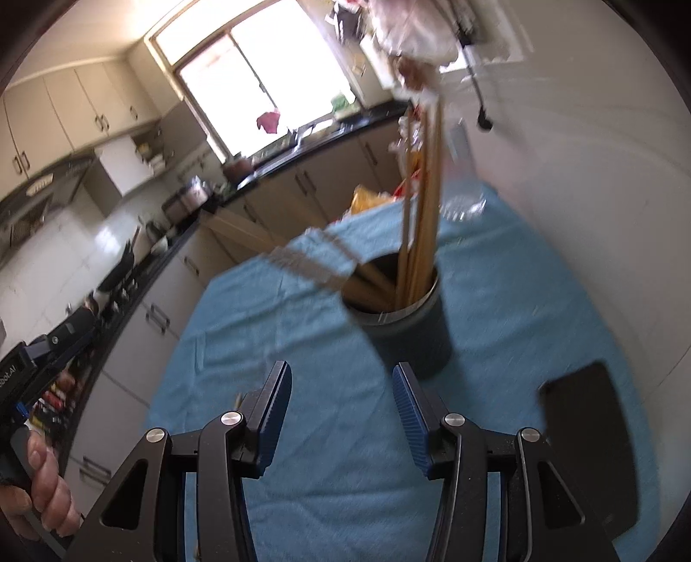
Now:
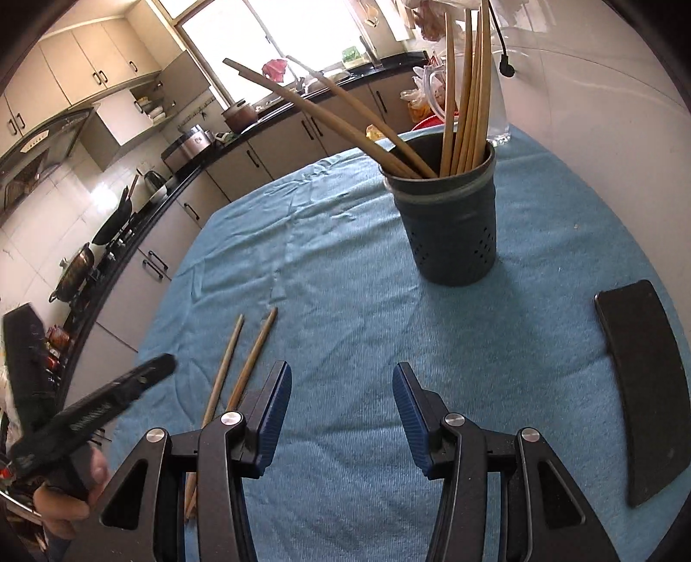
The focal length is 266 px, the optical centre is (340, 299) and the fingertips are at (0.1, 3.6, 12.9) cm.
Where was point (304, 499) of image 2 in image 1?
[291, 542]
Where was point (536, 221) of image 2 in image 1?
[496, 308]
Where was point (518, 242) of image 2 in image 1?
[476, 333]
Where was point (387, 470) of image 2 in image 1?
[350, 525]
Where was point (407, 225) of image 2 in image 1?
[367, 340]
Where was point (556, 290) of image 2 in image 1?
[504, 380]
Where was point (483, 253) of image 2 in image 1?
[433, 357]
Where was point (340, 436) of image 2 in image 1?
[317, 499]
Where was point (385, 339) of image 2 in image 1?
[353, 426]
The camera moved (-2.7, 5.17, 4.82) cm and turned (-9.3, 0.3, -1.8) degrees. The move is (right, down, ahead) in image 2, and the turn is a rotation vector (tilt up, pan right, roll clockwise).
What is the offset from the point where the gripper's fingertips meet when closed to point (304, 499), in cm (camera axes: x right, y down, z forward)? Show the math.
Match in image 1: (291, 542)
Lens distortion: too large to triangulate
Depth ≈ 14.5 cm
Right of the camera ≈ -2.5 cm
Down from the camera ≈ 13.9 cm
Offset = (right, down, depth) − fingertips = (-2.5, 13.9, 14.5) − (0.1, 3.6, 12.9) = (-2.6, 10.3, 1.6) cm
Between the fingers? no
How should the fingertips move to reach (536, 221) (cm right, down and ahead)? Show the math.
Match in image 1: (496, 308)
Lens distortion: too large to triangulate
Depth ≈ 20.0 cm
Right of the camera ≈ 19.3 cm
Down from the camera ≈ -7.7 cm
Offset = (right, down, depth) − fingertips = (19.3, -7.7, 20.0) − (0.1, 3.6, 12.9) = (19.2, -11.3, 7.1) cm
Between the fingers? no
